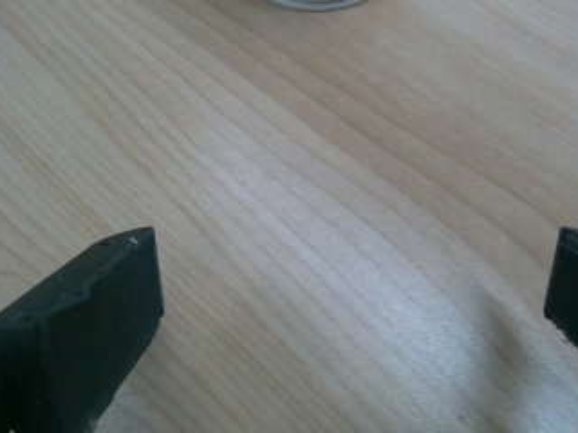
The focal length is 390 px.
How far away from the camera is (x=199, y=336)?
0.111 m

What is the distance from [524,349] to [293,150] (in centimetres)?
9.4

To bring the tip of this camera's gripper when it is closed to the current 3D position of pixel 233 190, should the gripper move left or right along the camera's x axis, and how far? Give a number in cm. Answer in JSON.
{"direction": "left", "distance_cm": 3.5}

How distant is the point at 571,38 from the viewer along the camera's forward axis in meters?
0.155

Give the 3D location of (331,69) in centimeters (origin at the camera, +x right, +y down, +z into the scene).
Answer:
(1.7, -6.0, 15.8)

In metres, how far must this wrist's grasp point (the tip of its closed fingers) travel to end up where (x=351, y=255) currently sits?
0.009

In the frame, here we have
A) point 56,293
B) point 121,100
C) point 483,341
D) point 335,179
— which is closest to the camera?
point 56,293

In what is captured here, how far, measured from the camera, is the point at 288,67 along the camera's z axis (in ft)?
0.529

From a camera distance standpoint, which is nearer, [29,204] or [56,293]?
[56,293]

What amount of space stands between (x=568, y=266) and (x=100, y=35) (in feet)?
0.657

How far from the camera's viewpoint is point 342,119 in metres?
0.144

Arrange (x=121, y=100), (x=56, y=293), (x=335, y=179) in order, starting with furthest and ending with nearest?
1. (x=121, y=100)
2. (x=335, y=179)
3. (x=56, y=293)

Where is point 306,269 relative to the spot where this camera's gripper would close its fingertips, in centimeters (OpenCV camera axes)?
(-1.2, 0.9, 0.6)

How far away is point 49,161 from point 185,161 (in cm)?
5.1

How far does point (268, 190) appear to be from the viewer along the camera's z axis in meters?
0.132

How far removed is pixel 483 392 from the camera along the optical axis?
0.314ft

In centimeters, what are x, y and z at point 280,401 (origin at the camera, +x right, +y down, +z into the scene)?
(-0.2, 4.7, 10.0)

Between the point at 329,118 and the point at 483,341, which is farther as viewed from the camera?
the point at 329,118

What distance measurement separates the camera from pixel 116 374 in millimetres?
72

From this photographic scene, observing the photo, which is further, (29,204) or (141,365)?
(29,204)

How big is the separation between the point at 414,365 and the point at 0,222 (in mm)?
138

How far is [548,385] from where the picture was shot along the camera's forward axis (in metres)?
0.095

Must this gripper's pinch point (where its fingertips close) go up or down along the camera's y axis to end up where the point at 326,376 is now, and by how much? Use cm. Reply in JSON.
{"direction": "down", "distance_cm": 3.5}

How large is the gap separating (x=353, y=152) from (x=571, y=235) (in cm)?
7.5

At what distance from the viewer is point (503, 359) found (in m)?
0.099

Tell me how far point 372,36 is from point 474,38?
0.043m

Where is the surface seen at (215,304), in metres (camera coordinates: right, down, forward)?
(-0.021, 0.025, 0.115)
